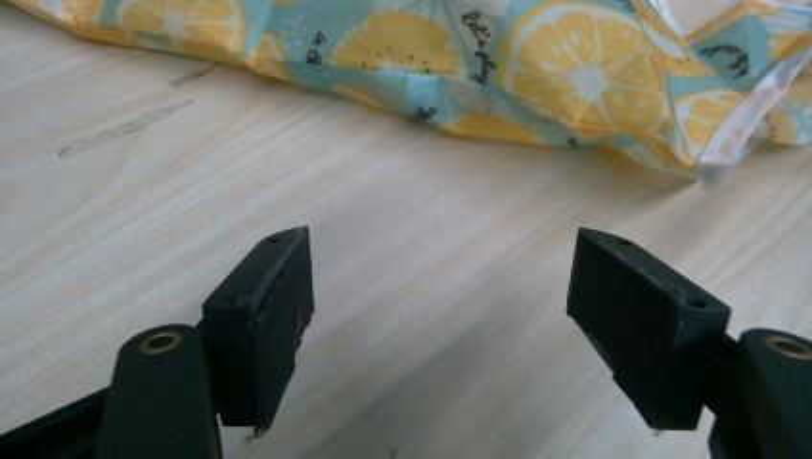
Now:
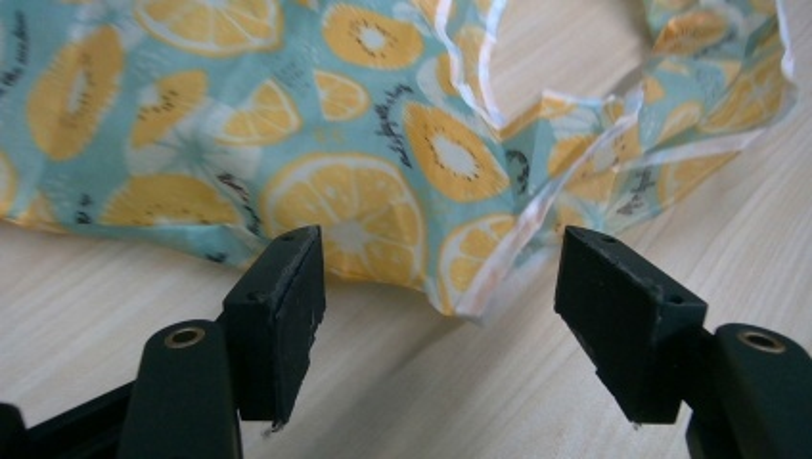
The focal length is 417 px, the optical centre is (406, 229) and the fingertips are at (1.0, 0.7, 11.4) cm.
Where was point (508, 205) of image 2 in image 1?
[728, 85]
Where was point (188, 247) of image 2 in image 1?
[404, 97]
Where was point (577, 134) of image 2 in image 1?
[795, 30]
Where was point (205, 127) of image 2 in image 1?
out of view
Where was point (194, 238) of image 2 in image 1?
[413, 86]
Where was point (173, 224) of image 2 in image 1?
[397, 70]
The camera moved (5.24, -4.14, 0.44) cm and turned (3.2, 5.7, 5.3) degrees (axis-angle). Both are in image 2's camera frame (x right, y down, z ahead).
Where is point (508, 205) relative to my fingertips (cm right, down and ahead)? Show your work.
Same point in image 1: (728, 85)
Lens distortion: small
Corrected for the turn = (728, 85) rotated by (-3.2, -5.7, -5.3) degrees = (649, 94)
Parallax in x = 649 − 508 = 141 px
Pixels from centre = 649 − 406 = 243 px
Depth = (focal length × move right − pixels from centre × move ahead) ÷ parallax = (417 × 5.24 − 243 × 0.44) ÷ 141 = (2185.08 − 106.92) ÷ 141 = 2078.16 ÷ 141 = 14.7 cm
Right of the camera = (x − centre x) × depth ÷ focal length = (508 − 406) × 14.7 ÷ 417 = 3.6 cm
Down from the camera = (y − centre y) × depth ÷ focal length = (205 − 229) × 14.7 ÷ 417 = -0.8 cm
From the fingertips = (right, down, depth) − fingertips = (3.6, -0.8, 14.7) − (1.0, 0.7, 11.4) = (2.6, -1.5, 3.3) cm
Between the fingers? no
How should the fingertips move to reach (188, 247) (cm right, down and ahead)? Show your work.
Same point in image 1: (404, 97)
Lens distortion: small
Corrected for the turn = (404, 97) rotated by (-3.2, -5.7, -5.3) degrees = (352, 124)
Parallax in x = 352 − 188 = 164 px
Pixels from centre = 352 − 406 = -54 px
Depth = (focal length × move right − pixels from centre × move ahead) ÷ parallax = (417 × 5.24 − (-54) × 0.44) ÷ 164 = (2185.08 − (-23.76)) ÷ 164 = 2208.84 ÷ 164 = 13.5 cm
Right of the camera = (x − centre x) × depth ÷ focal length = (188 − 406) × 13.5 ÷ 417 = -7.1 cm
Down from the camera = (y − centre y) × depth ÷ focal length = (247 − 229) × 13.5 ÷ 417 = 0.6 cm
From the fingertips = (right, down, depth) − fingertips = (-7.1, 0.6, 13.5) − (1.0, 0.7, 11.4) = (-8.1, -0.1, 2.1) cm
Between the fingers? no
